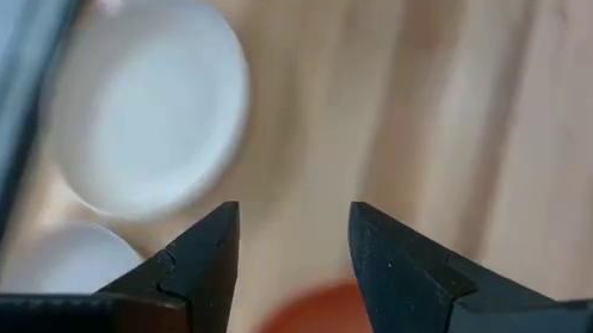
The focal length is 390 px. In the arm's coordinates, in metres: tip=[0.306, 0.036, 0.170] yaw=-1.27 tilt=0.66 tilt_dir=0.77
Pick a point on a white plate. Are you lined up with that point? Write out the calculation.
White plate: at (148, 100)
Going straight down, the gripper lands at: (365, 233)
Error right in the image ≈ -0.187 m
Error up in the image ≈ 0.123 m
Image right, in the arm's axes = (cos(yaw), sin(yaw)) = (cos(-1.27), sin(-1.27)) = (0.296, -0.955)
Image up, in the arm's axes = (-sin(yaw), cos(yaw)) = (0.955, 0.296)
Move = error right · image right + error up · image up = -0.187 · (0.296, -0.955) + 0.123 · (0.955, 0.296) = (0.062, 0.215) m
New position = tip + move = (0.306, 0.036) + (0.062, 0.215) = (0.368, 0.251) m
Length of the move = √(0.062² + 0.215²) = 0.224 m
Lined up (within 0.02 m)? 0.224 ≥ 0.02, so no
